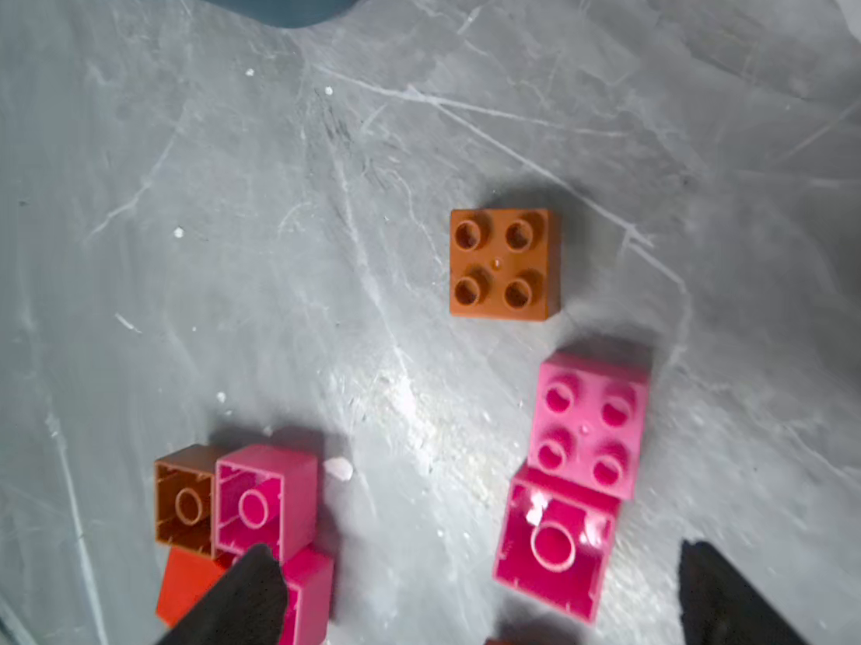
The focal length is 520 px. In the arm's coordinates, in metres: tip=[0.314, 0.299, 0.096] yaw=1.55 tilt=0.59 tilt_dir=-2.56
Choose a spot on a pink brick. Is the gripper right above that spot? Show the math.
Pink brick: at (589, 395)
Going straight down, the gripper lands at: (552, 466)
Error right in the picture ≈ 0.011 m
Error up in the picture ≈ 0.019 m
Picture right, in the arm's axes = (cos(yaw), sin(yaw)) = (cos(1.55), sin(1.55)) = (0.021, 1.000)
Picture up, in the arm's axes = (-sin(yaw), cos(yaw)) = (-1.000, 0.021)
Move = error right * picture right + error up * picture up = 0.011 * (0.021, 1.000) + 0.019 * (-1.000, 0.021) = (-0.019, 0.011) m
Target = tip + move = (0.314, 0.299) + (-0.019, 0.011) = (0.295, 0.310) m
Length of the move = sqrt((-0.019)^2 + 0.011^2) = 0.022 m
Lined up (within 0.02 m)? 0.022 >= 0.02, so no
